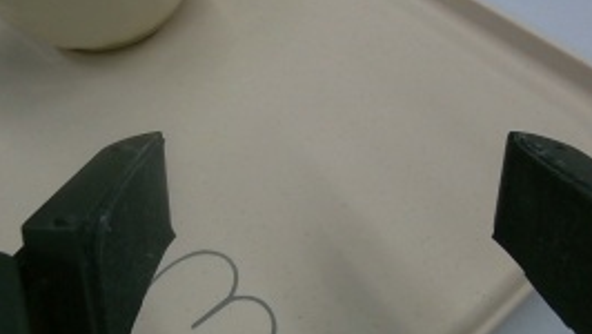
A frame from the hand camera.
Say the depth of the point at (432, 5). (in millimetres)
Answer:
238 mm
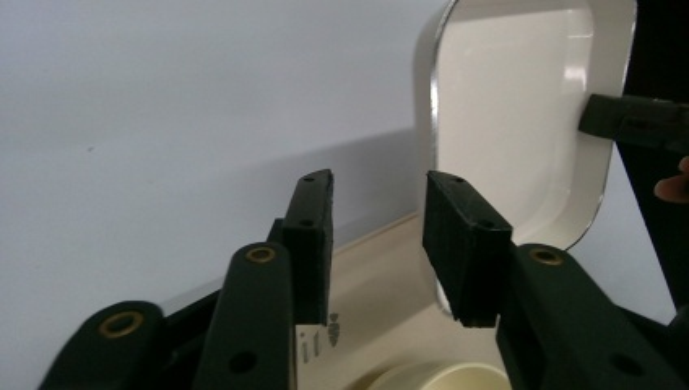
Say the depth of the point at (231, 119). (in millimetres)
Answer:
215 mm
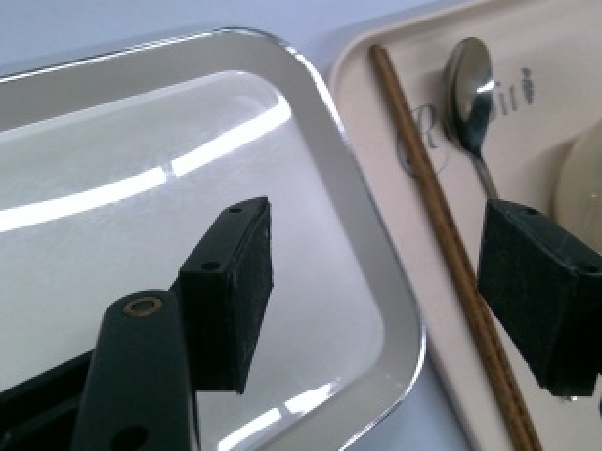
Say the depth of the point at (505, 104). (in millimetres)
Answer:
211 mm
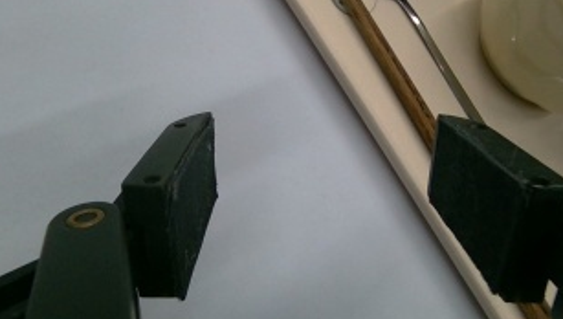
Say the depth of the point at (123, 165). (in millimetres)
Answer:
145 mm
